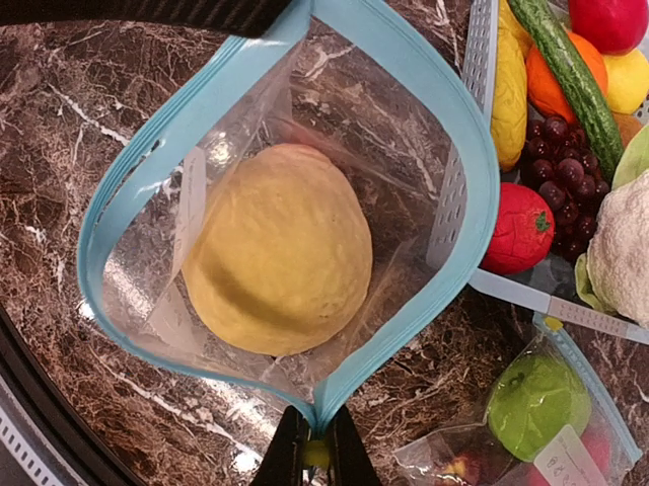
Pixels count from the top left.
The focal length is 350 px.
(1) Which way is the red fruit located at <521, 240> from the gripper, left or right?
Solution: Right for the red fruit located at <521, 240>.
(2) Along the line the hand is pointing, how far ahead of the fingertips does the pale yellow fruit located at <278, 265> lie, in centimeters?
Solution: Something like 4.4 cm.
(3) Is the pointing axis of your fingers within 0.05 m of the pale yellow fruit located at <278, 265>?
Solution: yep
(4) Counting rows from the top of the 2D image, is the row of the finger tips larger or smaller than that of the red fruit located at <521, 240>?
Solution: The row number is larger for the finger tips.
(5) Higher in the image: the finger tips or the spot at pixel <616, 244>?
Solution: In the image, the spot at pixel <616, 244> appears higher than the finger tips.
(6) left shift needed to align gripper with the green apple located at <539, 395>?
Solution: nope
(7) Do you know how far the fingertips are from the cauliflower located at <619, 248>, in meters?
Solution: Estimated at 0.202 m.
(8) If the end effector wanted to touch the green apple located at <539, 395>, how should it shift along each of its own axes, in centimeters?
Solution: Move 14.4 cm right, 7.7 cm down and 5.6 cm forward.
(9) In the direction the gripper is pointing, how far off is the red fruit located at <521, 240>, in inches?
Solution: Close to 4.0 in.
